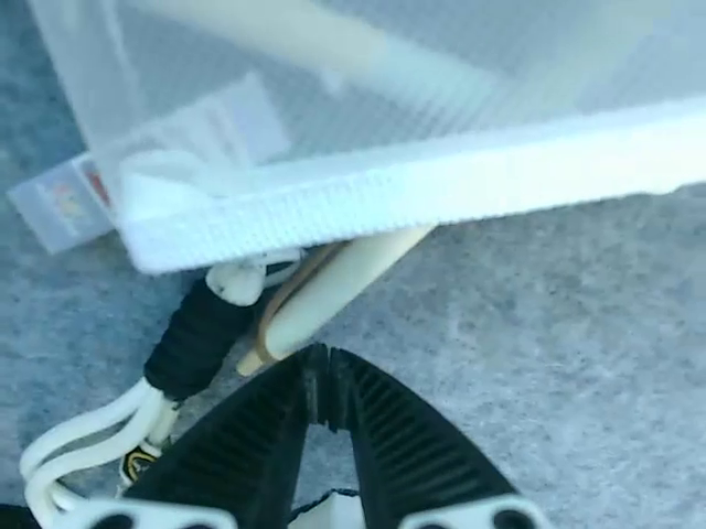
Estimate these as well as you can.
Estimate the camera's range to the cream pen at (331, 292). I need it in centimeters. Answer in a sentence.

The cream pen at (331, 292) has a depth from the camera of 12.4cm.

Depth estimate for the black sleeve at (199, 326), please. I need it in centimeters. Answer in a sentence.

The black sleeve at (199, 326) sits 12.5cm from the camera.

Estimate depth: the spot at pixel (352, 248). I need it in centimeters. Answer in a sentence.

The spot at pixel (352, 248) appears at a camera distance of 12.1cm.

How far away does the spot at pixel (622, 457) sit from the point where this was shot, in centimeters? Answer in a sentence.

From where the picture was taken, the spot at pixel (622, 457) is about 16.2cm away.

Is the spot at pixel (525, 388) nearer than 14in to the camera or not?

yes

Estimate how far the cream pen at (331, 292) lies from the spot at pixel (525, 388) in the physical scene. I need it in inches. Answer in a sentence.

The actual distance between the spot at pixel (525, 388) and the cream pen at (331, 292) is close to 2.7in.

